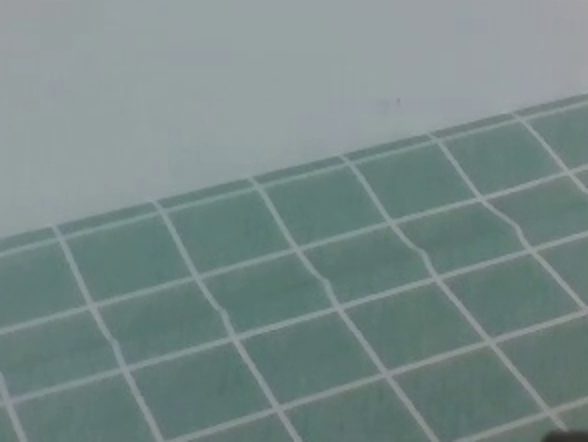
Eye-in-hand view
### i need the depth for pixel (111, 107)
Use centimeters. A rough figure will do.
51

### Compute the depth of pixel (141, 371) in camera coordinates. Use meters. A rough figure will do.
0.48

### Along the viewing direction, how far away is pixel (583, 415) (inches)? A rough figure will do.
19

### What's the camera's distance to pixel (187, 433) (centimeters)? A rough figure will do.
46

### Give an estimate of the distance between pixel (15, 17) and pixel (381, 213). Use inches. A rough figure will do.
8

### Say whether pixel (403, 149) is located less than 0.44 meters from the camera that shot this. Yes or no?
no

